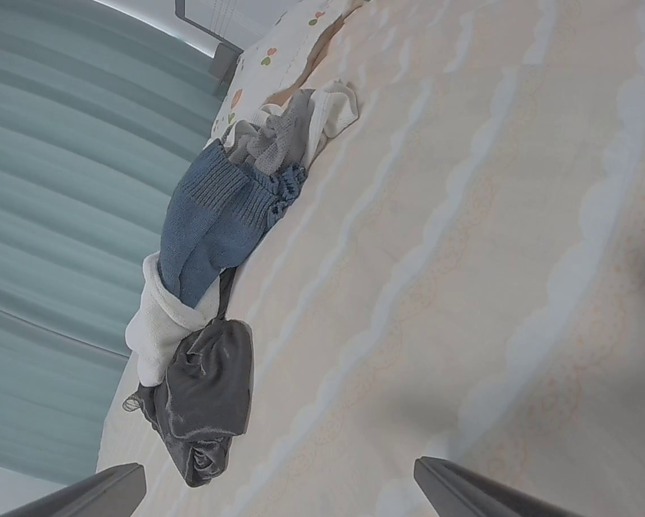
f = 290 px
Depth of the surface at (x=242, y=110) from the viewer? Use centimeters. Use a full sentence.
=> The z-distance from the camera to the surface at (x=242, y=110) is 55.8 cm.
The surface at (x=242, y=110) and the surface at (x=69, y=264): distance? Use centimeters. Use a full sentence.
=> The straight-line distance between the surface at (x=242, y=110) and the surface at (x=69, y=264) is 136.9 cm.
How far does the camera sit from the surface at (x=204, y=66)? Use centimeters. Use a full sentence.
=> The distance from the camera to the surface at (x=204, y=66) is 130.9 cm.
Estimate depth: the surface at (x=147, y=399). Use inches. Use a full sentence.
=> The surface at (x=147, y=399) appears at a camera distance of 12.1 in.
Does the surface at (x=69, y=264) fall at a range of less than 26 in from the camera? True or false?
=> False
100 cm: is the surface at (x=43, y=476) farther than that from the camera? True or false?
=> True
